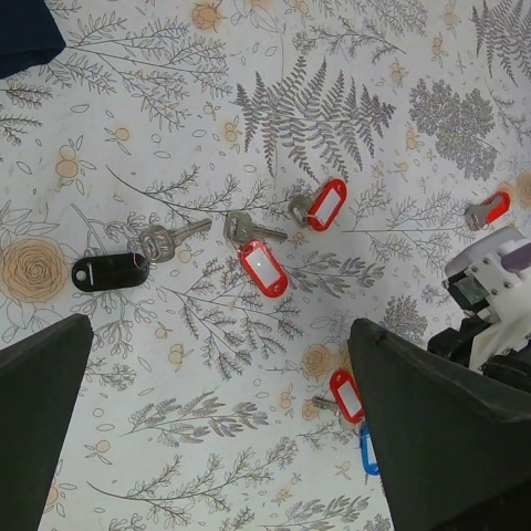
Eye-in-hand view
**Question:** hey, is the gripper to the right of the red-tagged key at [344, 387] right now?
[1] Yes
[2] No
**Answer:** [2]

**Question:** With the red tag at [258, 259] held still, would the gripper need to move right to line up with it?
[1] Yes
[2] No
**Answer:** [1]

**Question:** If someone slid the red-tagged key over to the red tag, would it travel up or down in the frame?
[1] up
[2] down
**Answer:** [1]

